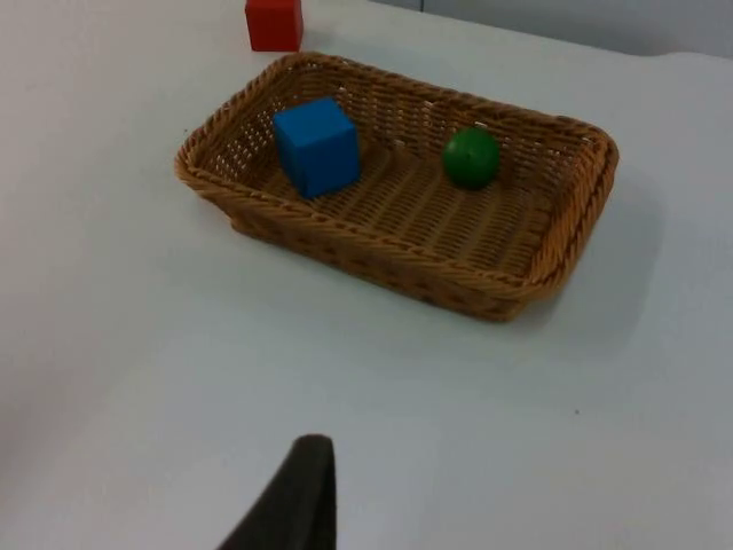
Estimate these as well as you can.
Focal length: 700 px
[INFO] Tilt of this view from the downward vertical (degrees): 42
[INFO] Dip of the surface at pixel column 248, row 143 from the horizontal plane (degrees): 72
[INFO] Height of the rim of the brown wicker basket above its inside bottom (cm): 5.1
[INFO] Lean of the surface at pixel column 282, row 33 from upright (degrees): 1
